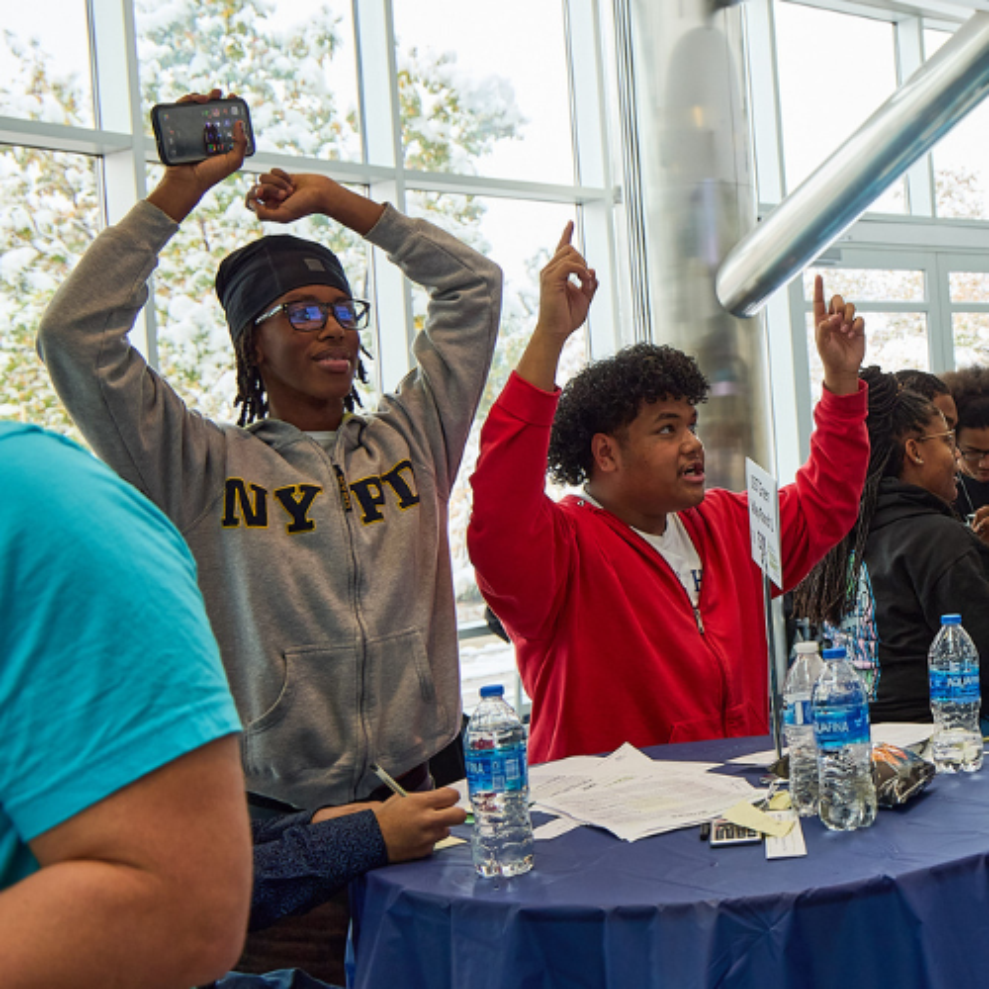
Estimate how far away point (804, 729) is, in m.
1.610
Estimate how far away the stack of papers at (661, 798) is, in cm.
162.0
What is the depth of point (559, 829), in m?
1.517
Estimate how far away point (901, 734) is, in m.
1.852
